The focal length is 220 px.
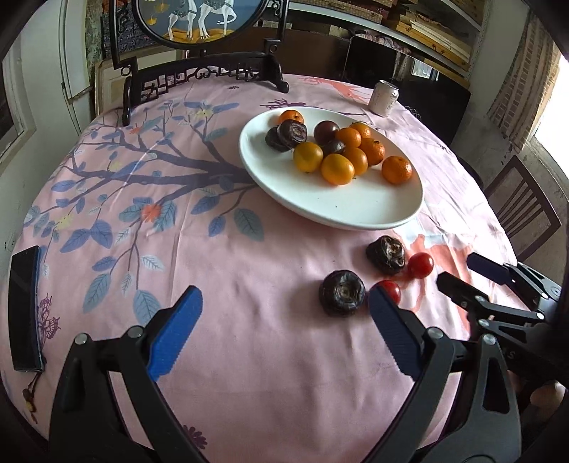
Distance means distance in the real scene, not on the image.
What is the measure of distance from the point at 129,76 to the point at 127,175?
0.920 ft

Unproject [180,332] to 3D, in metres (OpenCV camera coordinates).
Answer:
(-0.047, 0.049, 0.083)

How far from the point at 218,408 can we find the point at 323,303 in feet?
0.397

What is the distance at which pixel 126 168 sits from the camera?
247mm

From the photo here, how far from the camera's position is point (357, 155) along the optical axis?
0.261 metres

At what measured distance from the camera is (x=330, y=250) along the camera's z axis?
0.216 meters

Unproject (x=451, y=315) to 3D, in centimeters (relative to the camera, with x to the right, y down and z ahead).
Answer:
(19.3, 10.3, 18.3)

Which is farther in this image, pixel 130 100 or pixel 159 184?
pixel 130 100

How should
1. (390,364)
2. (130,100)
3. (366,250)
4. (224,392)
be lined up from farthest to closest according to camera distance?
(130,100)
(366,250)
(390,364)
(224,392)

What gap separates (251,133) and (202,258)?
0.179 metres

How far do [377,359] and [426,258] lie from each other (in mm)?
117

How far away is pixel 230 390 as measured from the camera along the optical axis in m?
0.126

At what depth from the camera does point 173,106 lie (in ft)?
1.183

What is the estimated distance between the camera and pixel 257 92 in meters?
0.438

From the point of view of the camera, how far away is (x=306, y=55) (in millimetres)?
902

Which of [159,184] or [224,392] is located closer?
[224,392]

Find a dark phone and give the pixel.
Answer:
(24,306)

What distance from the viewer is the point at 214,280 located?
0.179 metres
